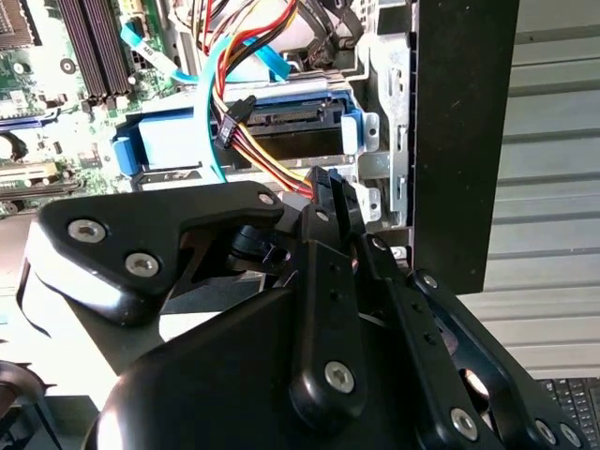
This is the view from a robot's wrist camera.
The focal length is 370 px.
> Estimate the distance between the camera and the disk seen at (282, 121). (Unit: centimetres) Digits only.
17
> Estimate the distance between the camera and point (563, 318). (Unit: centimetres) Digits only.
41
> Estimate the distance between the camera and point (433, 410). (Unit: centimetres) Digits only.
7
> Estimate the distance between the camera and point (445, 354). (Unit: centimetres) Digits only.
8
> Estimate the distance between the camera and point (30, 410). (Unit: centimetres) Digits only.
153
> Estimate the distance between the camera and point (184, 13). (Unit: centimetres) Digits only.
27
